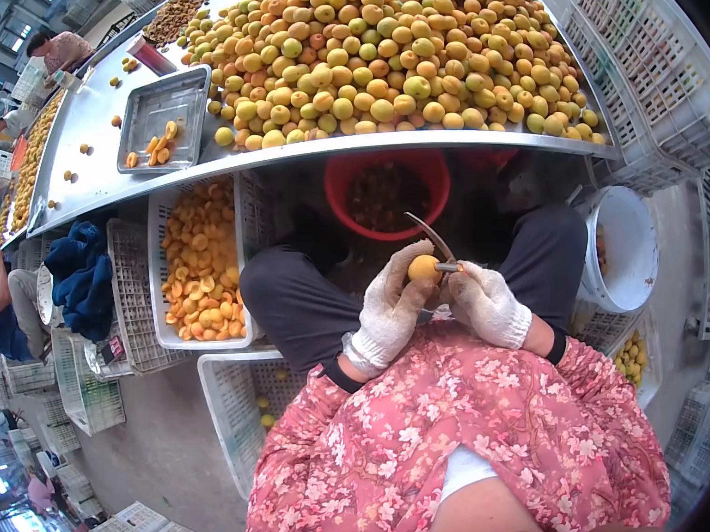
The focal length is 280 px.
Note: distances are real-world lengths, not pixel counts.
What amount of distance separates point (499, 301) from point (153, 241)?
2.914ft

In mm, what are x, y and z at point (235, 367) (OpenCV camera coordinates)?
(-370, 321, 792)

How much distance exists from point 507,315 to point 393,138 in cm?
30.9

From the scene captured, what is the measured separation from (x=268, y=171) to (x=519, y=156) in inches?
32.70

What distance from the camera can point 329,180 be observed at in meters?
0.654

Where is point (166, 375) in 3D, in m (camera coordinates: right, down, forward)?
(-0.755, 0.450, 0.899)

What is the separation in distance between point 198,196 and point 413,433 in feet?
2.818

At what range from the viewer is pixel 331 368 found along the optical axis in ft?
1.101

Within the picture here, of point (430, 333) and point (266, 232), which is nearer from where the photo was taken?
point (430, 333)

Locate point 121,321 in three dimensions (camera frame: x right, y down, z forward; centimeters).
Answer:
(-67.5, 16.8, 60.5)

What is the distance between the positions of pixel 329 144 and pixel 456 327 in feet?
1.131

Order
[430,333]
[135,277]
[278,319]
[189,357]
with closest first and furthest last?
[430,333] → [278,319] → [135,277] → [189,357]

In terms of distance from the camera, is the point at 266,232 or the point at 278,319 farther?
the point at 266,232

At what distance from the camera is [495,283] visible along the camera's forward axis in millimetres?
272

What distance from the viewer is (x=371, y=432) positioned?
0.235 metres

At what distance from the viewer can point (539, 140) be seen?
401 mm

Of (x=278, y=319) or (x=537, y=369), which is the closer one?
(x=537, y=369)

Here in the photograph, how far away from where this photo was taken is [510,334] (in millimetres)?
269

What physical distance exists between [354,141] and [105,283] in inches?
31.33

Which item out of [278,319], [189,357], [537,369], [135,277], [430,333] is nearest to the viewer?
[537,369]

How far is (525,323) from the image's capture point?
0.884 feet

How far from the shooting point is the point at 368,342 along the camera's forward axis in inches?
12.37

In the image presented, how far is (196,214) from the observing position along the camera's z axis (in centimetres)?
74.2
